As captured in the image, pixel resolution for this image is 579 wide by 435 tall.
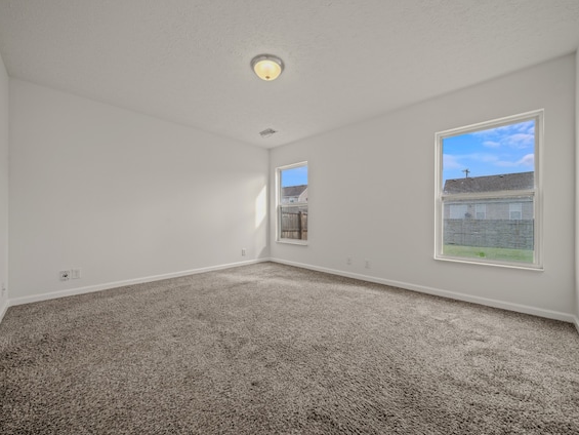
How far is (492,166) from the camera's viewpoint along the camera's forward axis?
2921mm

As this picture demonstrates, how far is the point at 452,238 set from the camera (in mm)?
3216

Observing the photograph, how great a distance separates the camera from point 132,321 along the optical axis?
7.99ft

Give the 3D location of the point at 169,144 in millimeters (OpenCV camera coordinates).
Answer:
(-1932, -1184, 4128)

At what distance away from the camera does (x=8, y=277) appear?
2.83 metres

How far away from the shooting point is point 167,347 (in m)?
1.96

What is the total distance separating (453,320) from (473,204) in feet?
4.78

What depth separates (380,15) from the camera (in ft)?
6.46

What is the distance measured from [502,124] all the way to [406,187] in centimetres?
120

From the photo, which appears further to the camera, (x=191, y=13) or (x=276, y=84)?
(x=276, y=84)

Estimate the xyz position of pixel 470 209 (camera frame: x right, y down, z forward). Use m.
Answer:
(2.21, -0.09, 3.09)

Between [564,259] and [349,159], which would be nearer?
[564,259]

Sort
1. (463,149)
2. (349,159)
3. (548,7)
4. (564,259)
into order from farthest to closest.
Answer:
(349,159), (463,149), (564,259), (548,7)

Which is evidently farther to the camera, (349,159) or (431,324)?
(349,159)

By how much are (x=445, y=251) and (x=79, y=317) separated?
4179 mm

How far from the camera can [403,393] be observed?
143 centimetres

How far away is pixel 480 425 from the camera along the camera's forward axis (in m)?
1.20

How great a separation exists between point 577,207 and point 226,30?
3.45 m

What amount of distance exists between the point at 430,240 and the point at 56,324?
4.15m

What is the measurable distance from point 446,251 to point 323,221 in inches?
78.8

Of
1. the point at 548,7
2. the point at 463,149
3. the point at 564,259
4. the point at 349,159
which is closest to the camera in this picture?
the point at 548,7

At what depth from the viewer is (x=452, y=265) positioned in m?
3.12

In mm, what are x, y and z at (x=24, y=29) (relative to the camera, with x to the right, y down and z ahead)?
(-2217, -1573, 2148)
